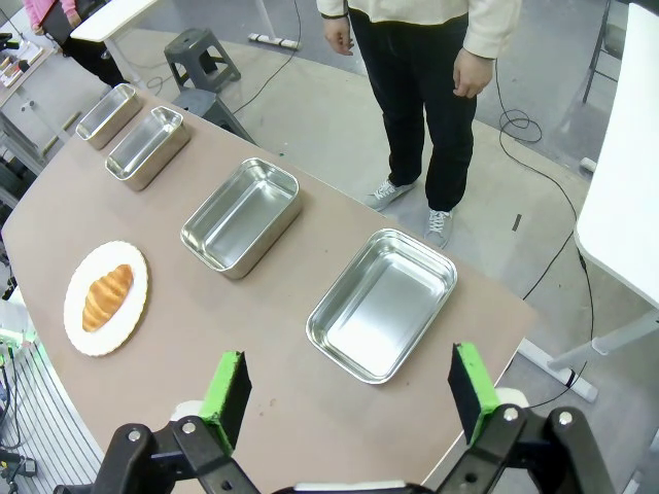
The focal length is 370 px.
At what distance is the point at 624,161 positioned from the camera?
517 mm

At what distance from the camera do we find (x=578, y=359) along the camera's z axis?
88.3 cm

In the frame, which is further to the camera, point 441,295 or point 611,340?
point 611,340

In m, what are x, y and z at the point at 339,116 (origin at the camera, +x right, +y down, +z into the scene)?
(0.049, -0.751, 1.930)

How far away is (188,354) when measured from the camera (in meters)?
0.526

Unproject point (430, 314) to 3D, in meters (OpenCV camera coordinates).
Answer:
(0.134, 0.079, 0.479)

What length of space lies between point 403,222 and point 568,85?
1.412 metres

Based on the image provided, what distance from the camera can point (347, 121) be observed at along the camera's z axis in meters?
1.901

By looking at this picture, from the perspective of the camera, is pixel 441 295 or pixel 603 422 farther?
pixel 603 422

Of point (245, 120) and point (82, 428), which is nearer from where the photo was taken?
point (82, 428)

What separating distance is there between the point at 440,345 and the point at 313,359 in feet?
0.559

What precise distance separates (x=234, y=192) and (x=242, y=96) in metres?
1.866

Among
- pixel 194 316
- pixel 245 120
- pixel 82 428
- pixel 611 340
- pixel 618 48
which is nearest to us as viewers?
pixel 194 316

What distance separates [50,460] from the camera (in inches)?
25.10

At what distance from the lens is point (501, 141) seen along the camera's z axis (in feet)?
5.395

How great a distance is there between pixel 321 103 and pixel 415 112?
970 millimetres

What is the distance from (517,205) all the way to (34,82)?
549.2cm

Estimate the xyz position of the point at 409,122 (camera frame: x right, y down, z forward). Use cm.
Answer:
(27.8, -46.3, 123.1)

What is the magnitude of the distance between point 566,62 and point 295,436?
8.368 feet

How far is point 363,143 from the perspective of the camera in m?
1.813

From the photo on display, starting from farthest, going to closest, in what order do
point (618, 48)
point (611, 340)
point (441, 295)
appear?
1. point (618, 48)
2. point (611, 340)
3. point (441, 295)

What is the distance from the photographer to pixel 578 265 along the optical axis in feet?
4.325

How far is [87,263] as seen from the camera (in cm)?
63.1
